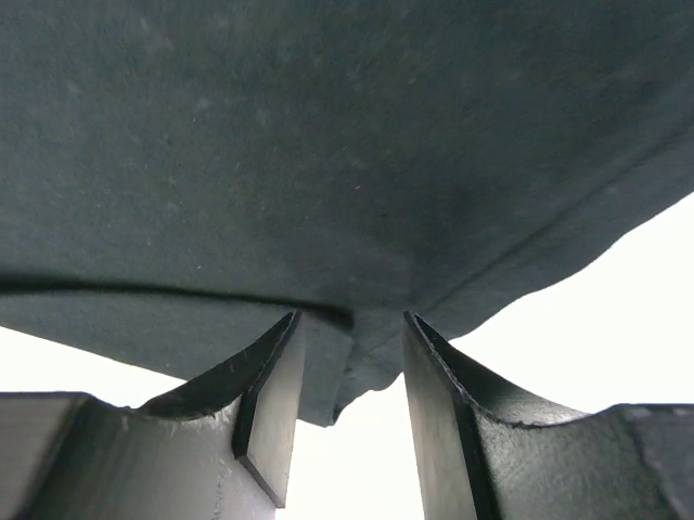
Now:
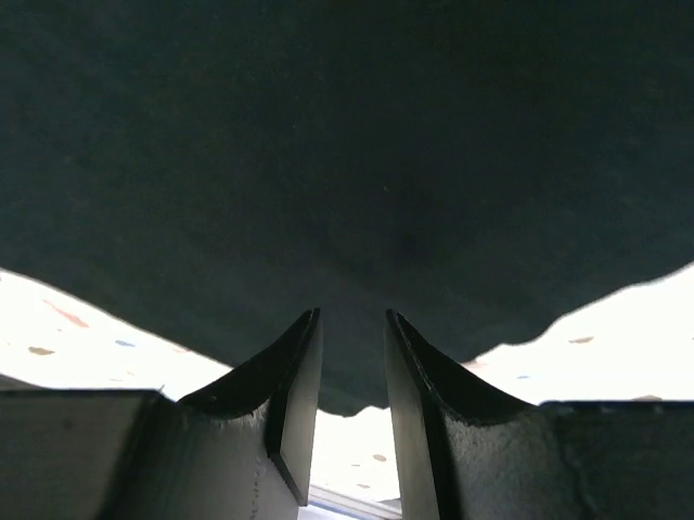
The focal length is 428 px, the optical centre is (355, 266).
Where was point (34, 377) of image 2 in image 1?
hidden
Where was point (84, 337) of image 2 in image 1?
hidden
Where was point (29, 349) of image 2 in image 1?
hidden
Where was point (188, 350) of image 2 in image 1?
hidden
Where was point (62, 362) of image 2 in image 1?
hidden
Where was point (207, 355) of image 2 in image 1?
hidden
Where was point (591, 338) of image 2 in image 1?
hidden
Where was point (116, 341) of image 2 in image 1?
hidden
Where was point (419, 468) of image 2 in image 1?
on the gripper
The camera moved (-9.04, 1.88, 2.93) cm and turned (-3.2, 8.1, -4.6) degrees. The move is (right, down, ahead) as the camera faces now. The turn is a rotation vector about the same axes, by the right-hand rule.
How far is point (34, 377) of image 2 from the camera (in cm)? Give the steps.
Match in image 1: hidden, so can't triangulate
Depth by eye ≈ 28.7 cm
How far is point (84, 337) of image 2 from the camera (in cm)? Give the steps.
Match in image 1: hidden, so can't triangulate
Depth by eye ≈ 23.5 cm
